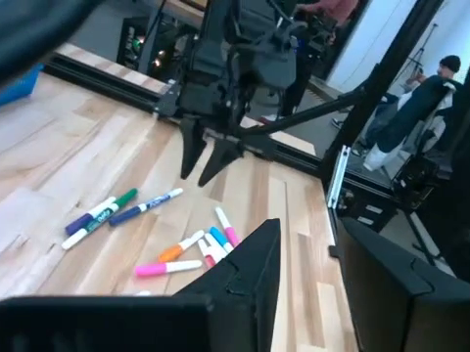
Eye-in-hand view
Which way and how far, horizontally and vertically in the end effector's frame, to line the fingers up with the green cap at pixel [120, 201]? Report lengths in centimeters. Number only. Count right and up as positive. (-24.6, -13.1)
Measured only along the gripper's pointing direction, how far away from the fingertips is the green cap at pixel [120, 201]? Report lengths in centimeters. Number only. 32.0
